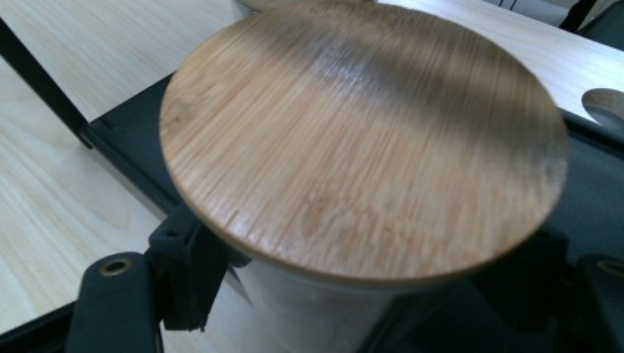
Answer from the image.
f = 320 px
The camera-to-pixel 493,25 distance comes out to 0.288 meters.
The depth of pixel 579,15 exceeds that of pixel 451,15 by 0.416 meters.
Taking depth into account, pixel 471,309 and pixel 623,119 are 0.225 meters apart.
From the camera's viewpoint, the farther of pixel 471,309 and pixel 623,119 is pixel 623,119.
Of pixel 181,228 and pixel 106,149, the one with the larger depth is pixel 106,149.
